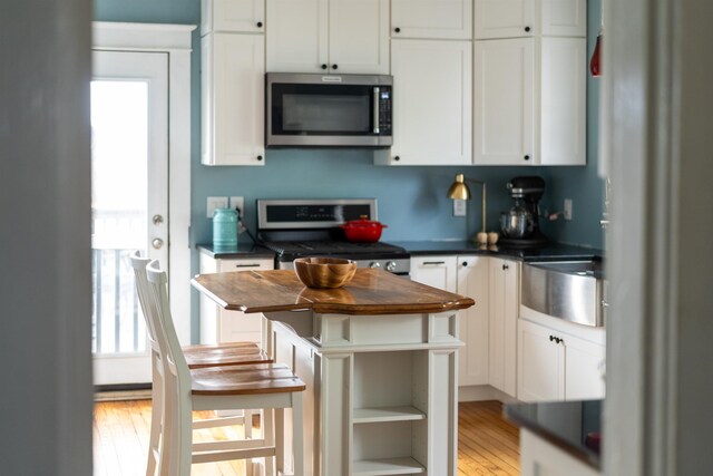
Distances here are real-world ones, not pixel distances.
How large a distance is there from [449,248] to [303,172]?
0.95m

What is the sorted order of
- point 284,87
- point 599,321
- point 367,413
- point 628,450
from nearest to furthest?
point 628,450 < point 367,413 < point 599,321 < point 284,87

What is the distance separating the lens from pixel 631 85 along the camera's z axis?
90 cm

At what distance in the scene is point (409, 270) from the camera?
504cm

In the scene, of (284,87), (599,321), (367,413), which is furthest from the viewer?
(284,87)

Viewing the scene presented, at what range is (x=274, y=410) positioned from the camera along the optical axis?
11.5 ft

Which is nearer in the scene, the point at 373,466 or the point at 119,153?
the point at 373,466

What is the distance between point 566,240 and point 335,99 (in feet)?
5.27

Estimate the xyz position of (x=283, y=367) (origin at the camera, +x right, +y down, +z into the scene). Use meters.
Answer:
(-0.26, 0.46, 3.43)

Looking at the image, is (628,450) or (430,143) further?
(430,143)

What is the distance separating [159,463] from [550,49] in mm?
3129

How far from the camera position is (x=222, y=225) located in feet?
17.1

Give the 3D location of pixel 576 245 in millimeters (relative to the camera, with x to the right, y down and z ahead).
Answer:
(1254, 44, 5523)

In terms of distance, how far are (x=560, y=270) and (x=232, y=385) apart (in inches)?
79.8

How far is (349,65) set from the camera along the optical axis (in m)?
5.21

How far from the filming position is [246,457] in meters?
3.35

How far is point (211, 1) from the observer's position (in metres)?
5.03

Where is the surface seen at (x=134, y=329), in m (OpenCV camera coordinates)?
(-1.23, 0.51, 5.37)

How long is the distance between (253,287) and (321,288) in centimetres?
26

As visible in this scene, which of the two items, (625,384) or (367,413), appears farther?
(367,413)

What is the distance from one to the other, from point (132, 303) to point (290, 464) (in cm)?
205

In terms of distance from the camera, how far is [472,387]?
543 centimetres

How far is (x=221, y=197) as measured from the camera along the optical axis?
215 inches
